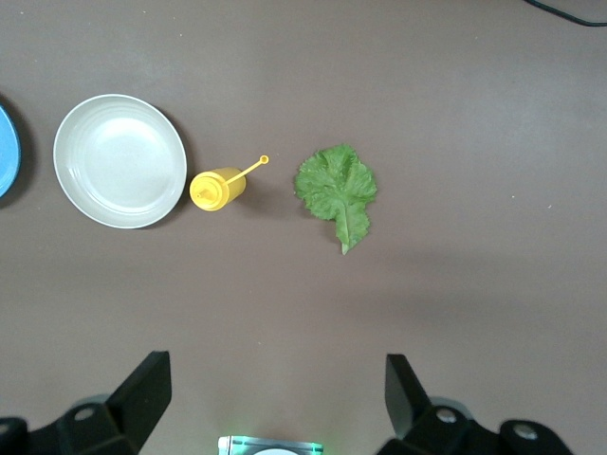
depth to pixel x=238, y=20 ... 527 millimetres
depth to pixel x=413, y=98 ... 553 millimetres
depth to pixel x=409, y=29 ... 532 millimetres
